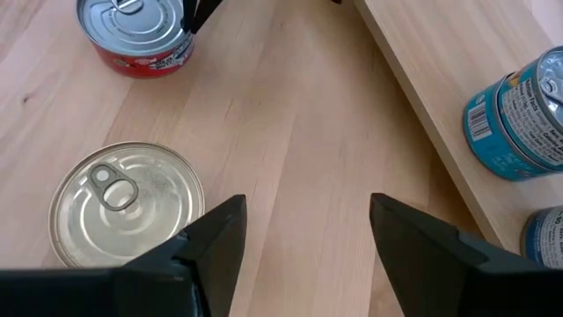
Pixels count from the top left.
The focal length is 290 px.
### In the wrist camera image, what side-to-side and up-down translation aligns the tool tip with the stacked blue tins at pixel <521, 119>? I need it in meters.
0.155 m to the right and 0.013 m up

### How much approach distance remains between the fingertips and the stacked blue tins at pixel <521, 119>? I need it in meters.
0.095 m

